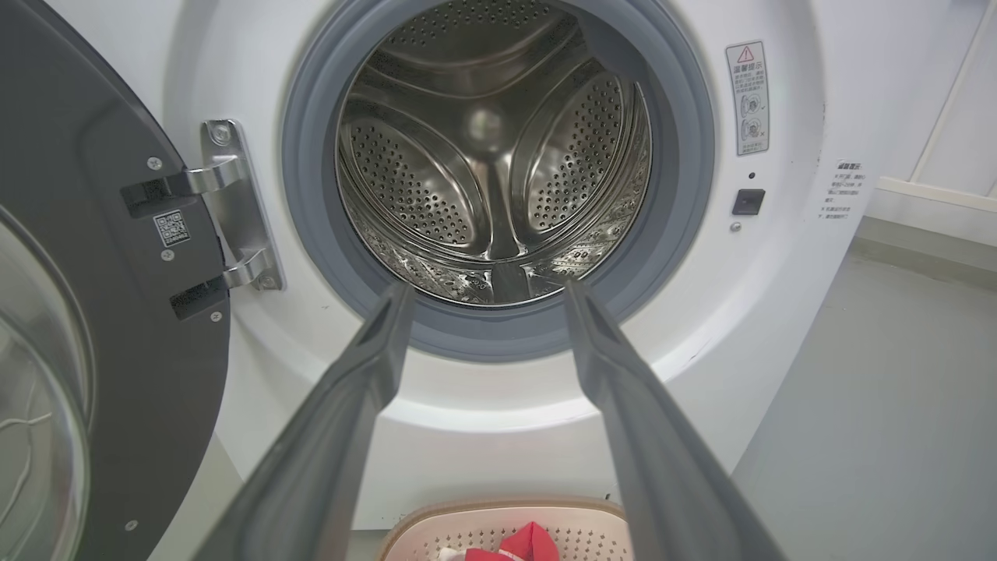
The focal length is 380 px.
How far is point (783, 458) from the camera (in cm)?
62.6
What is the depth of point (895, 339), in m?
0.88
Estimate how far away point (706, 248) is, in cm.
34.3
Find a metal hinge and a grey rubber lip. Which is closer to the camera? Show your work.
Metal hinge: pixel (223, 184), depth ≈ 27.2 cm
Grey rubber lip: pixel (465, 333), depth ≈ 39.3 cm
Depths: 27.2 < 39.3
Closer: metal hinge
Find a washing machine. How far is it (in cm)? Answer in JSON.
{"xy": [275, 154], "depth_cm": 28.9}
